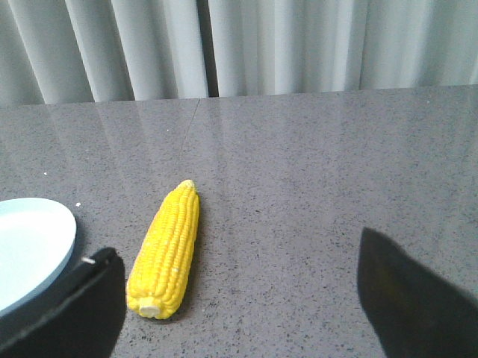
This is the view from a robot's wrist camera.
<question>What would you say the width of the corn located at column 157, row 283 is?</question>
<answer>4.7 cm.</answer>
